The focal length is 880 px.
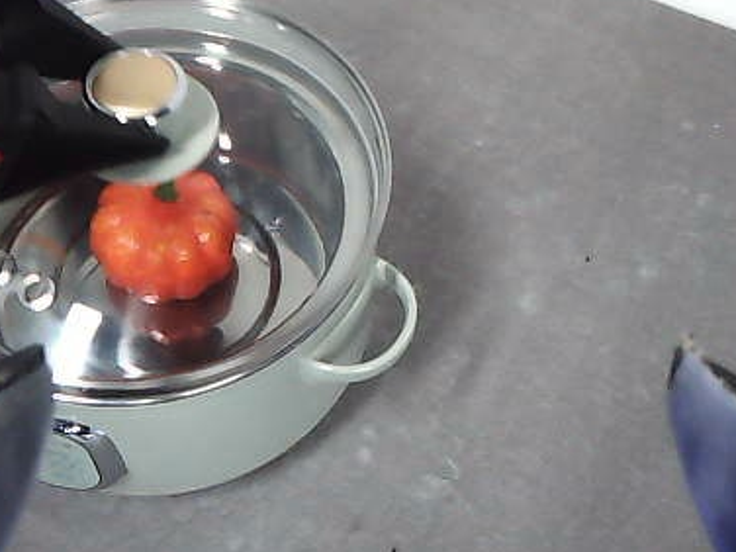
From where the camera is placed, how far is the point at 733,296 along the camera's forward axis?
60.0 cm

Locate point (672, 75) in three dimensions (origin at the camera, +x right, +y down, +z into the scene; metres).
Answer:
(0.246, -0.163, 0.706)

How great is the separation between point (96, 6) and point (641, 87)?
1.403ft

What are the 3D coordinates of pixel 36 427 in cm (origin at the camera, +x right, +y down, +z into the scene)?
(-4.5, 2.1, 12.3)

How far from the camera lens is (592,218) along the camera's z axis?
628 millimetres

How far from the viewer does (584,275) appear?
0.602m

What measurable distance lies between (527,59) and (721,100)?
6.11 inches

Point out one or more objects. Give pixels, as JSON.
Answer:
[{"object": "green stem", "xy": [167, 192]}]

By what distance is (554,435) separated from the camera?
21.25 inches

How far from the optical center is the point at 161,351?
529 millimetres

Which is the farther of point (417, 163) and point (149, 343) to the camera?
point (417, 163)

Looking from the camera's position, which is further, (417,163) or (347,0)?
(347,0)

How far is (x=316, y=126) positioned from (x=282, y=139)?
0.131ft

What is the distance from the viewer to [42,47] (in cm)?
40.2

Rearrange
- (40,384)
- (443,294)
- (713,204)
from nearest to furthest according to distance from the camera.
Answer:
1. (40,384)
2. (443,294)
3. (713,204)

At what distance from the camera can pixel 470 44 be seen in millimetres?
711

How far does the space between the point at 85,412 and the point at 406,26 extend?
0.447 metres

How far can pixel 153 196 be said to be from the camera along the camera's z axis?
18.98 inches
